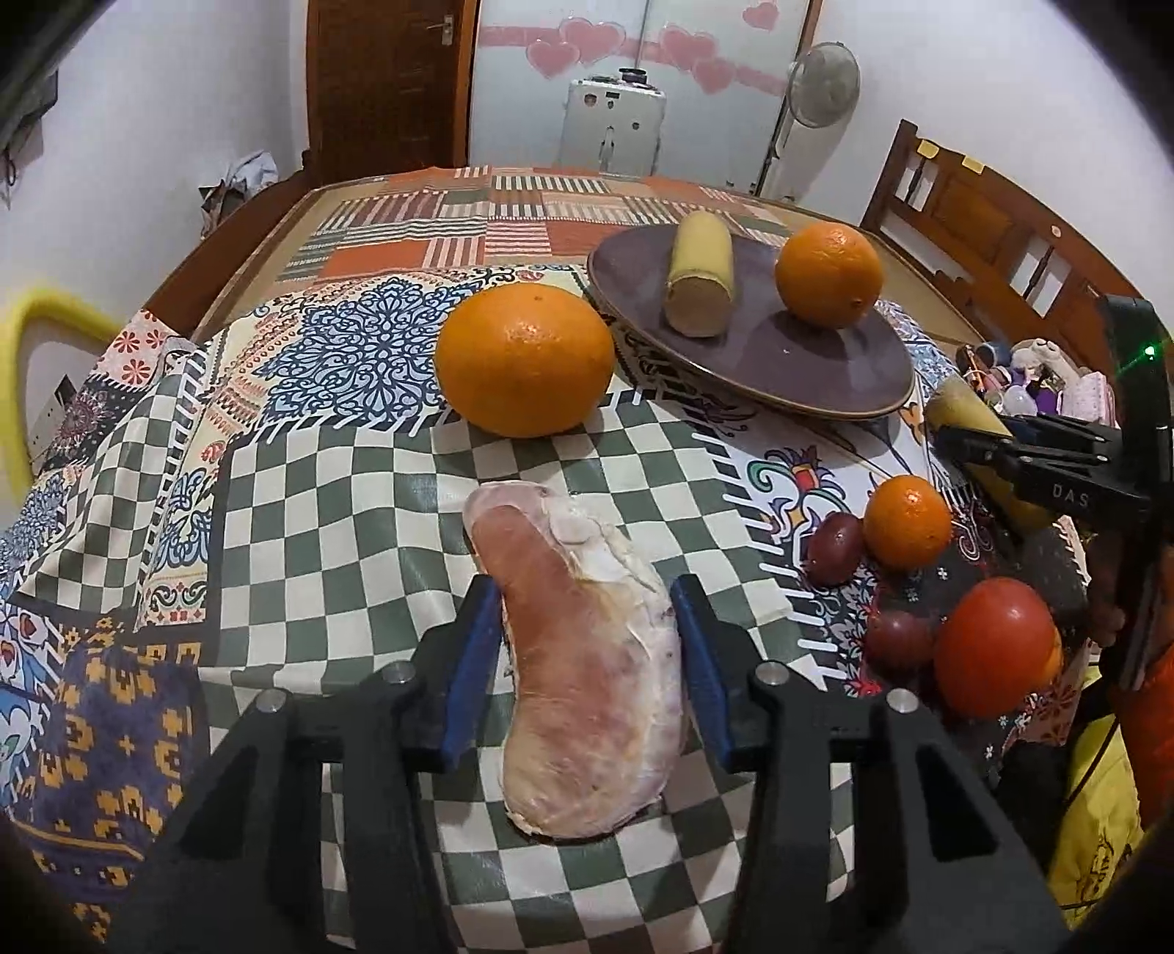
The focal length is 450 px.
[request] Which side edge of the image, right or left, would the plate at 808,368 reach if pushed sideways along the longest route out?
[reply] left
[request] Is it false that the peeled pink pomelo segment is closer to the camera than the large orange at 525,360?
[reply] no
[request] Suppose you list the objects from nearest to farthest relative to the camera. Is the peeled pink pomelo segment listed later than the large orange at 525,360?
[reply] no
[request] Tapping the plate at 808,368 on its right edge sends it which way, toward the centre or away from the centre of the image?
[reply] toward the centre
